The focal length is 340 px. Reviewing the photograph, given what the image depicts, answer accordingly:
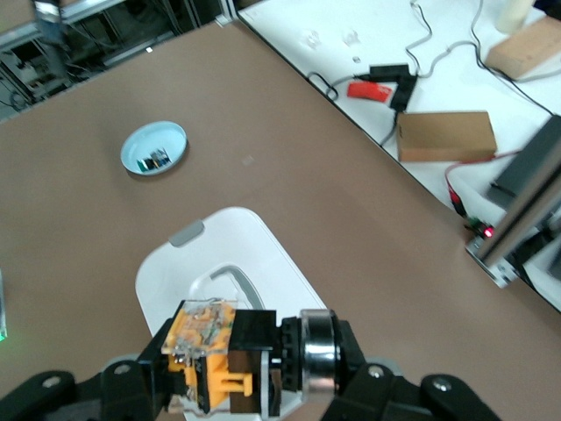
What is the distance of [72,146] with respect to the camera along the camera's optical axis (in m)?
1.00

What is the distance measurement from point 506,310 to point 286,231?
437 millimetres

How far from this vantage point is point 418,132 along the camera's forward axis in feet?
2.60

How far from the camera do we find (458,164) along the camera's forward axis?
0.77 metres

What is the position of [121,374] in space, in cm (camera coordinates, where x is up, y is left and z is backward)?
(-5.3, 5.2, -10.9)

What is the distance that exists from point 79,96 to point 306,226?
3.063 ft

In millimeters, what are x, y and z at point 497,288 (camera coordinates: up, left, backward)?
(-141, -394, -617)

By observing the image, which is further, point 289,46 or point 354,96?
point 289,46

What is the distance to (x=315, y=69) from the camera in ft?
3.37

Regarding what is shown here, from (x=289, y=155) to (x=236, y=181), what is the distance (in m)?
0.15

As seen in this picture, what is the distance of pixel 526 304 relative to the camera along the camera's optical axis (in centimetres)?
59.6

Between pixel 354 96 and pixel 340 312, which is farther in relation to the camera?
pixel 354 96

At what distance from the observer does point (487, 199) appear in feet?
2.35

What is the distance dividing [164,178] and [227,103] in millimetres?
300

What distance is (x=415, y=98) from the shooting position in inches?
35.52

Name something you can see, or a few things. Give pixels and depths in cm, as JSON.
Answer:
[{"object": "box", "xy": [220, 273], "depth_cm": 52.5}, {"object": "switch", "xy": [217, 352], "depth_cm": 11.7}]

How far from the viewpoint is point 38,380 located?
0.340 ft

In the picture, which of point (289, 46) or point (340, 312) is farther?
point (289, 46)
